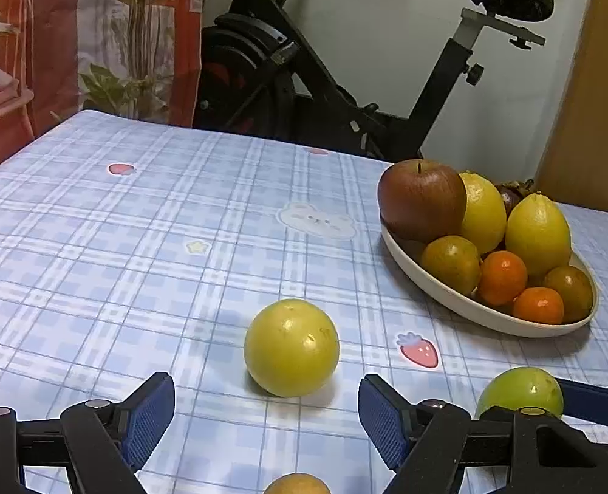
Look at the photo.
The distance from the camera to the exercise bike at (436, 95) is 986 mm.
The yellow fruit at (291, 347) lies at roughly 197 mm from the camera.
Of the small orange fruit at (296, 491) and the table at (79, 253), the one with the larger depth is the table.
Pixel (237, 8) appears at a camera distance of 1111 mm.
